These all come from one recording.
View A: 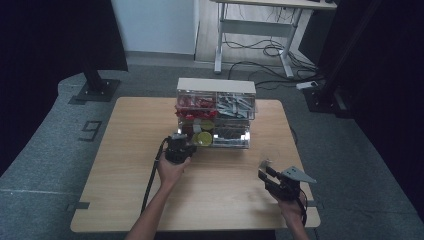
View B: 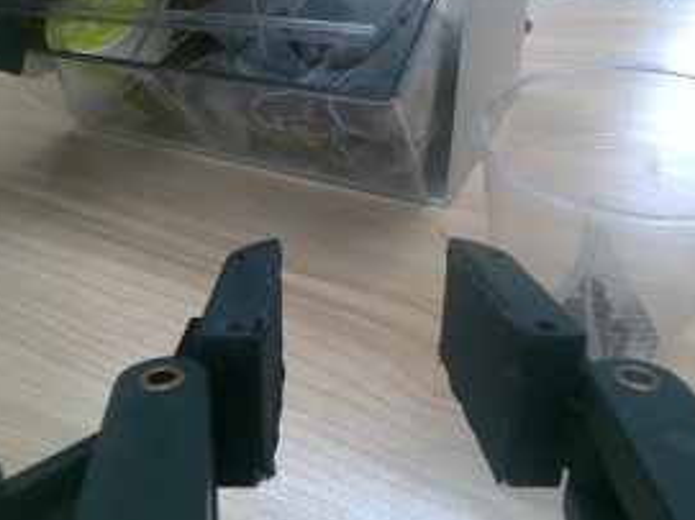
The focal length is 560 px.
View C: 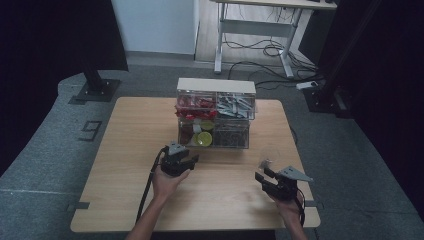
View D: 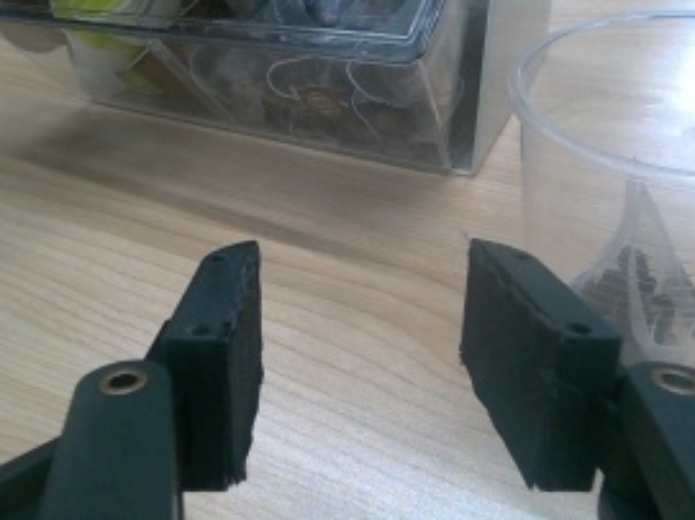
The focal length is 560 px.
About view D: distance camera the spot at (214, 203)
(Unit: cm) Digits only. 26.5
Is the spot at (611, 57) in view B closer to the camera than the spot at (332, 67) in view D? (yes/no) no
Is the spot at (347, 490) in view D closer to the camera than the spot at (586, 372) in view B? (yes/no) no
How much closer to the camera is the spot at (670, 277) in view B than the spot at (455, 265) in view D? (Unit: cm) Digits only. 9.2
